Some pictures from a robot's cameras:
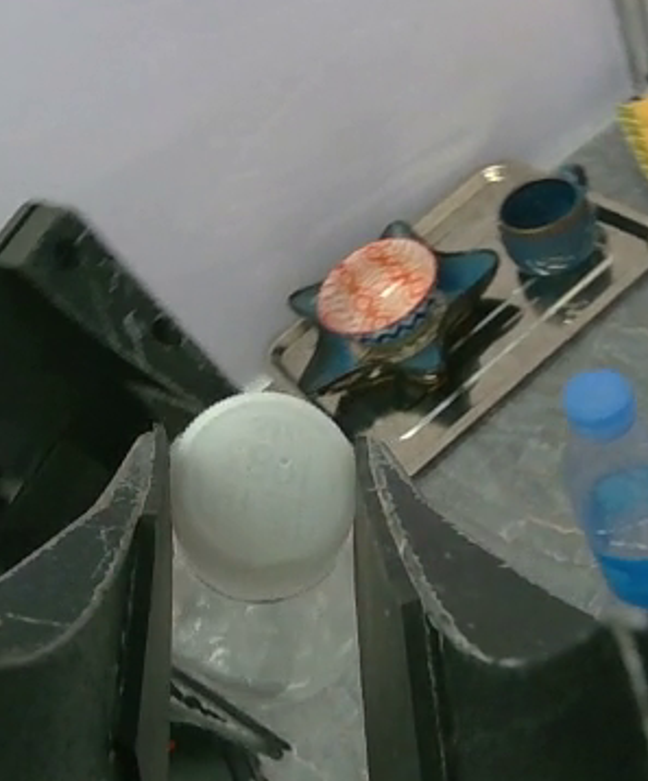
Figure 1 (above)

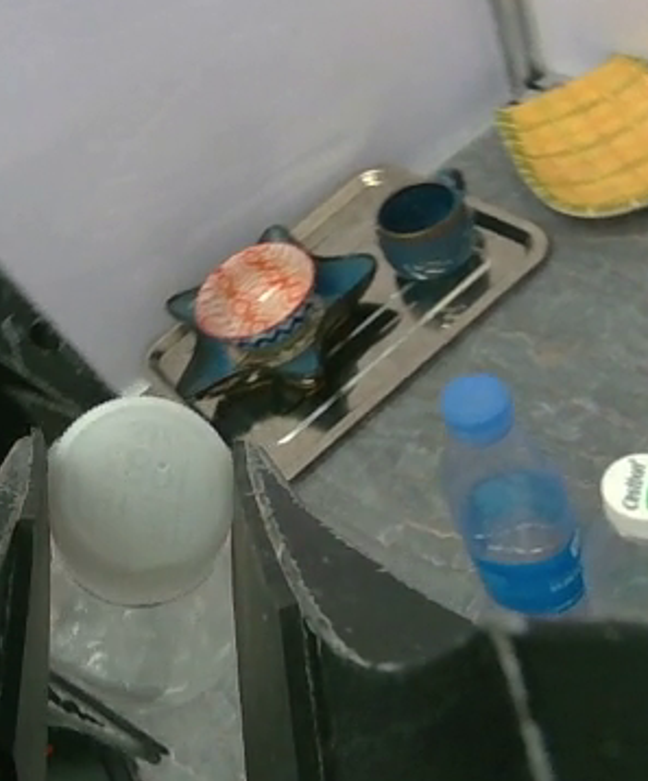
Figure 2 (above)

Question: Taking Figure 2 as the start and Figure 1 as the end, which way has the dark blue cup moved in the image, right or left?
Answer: right

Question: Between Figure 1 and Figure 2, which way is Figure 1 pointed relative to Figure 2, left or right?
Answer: left

